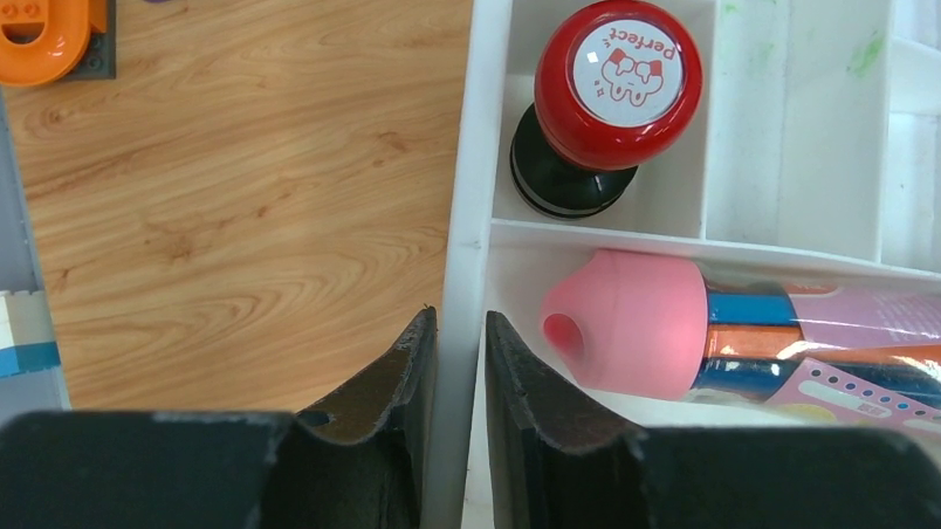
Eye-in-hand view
Q1. To keep the stamp at (x=618, y=82) in the shot while discarding one half, right or left, which half goes?
(a) right (b) left
A1. b

Q2. Suppose the image is rotated 180 degrees. Which of the rounded matt pink cap at (x=627, y=323) or the stamp at (x=618, y=82) would end up nearer the top edge?
(a) the stamp (b) the rounded matt pink cap
A2. b

